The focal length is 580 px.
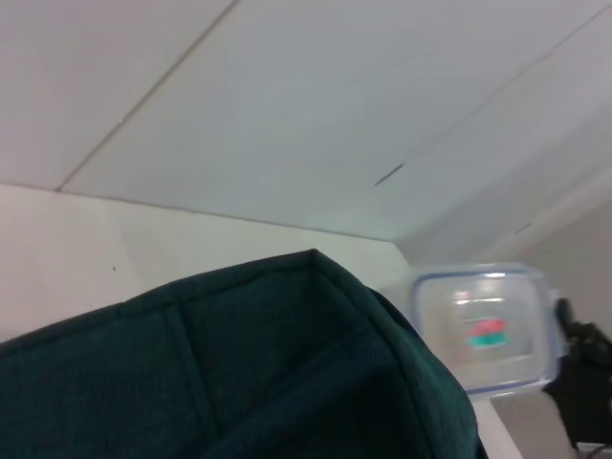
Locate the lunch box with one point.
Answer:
(484,324)

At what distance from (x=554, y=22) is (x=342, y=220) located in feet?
1.11

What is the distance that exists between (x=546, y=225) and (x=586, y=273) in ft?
0.67

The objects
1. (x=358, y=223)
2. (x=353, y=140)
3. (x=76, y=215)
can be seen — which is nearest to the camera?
(x=76, y=215)

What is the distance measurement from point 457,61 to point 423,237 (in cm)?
52.0

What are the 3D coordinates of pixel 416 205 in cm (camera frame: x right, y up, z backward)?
(17.1, 4.0, -85.5)

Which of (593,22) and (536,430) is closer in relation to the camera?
(593,22)

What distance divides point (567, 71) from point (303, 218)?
0.35 m

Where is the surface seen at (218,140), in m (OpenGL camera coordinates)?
(-0.068, 0.076, -0.484)

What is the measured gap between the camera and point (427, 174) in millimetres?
763

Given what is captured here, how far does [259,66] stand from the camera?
16.75 inches

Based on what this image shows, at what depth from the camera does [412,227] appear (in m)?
0.95

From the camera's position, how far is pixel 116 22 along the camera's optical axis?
13.31 inches

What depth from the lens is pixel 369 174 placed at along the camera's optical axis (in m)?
0.68

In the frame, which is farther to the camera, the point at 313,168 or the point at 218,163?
the point at 313,168

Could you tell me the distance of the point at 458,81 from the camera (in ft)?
1.89

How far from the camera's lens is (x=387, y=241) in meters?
0.96

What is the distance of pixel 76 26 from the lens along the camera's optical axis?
328mm
